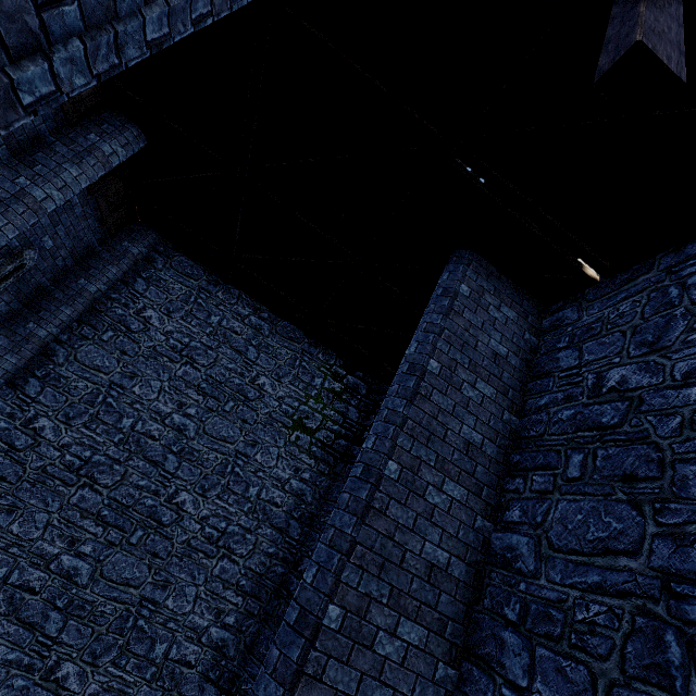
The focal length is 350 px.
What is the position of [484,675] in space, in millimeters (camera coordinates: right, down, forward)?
(1310, 3147, 3340)

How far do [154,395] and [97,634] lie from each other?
496 cm

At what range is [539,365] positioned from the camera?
17.3 ft

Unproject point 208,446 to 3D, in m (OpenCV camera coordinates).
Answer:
(-3.59, 2.53, 8.94)

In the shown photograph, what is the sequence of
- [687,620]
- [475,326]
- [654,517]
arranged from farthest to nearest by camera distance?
[475,326] > [654,517] > [687,620]

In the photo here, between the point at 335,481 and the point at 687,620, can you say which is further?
the point at 335,481

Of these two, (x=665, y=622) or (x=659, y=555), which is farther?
(x=659, y=555)

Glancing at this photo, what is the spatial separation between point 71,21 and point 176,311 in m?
9.01

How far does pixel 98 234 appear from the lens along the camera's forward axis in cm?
890

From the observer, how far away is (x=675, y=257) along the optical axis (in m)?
4.28

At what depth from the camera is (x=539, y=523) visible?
3.77 meters

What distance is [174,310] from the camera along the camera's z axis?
31.9 feet

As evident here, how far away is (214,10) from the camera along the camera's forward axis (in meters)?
2.13

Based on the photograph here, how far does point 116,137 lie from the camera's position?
21.9ft

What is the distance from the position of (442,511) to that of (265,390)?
685cm

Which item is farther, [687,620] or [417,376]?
[417,376]

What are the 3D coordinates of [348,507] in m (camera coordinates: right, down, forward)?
(0.01, 1.76, 3.83)

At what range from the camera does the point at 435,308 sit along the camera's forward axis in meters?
5.27

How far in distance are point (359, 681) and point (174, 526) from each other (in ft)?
21.4

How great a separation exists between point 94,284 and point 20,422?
140 inches

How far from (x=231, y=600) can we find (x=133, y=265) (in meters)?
8.89

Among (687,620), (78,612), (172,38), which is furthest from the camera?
(78,612)

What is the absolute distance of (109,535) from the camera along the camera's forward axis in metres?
7.65
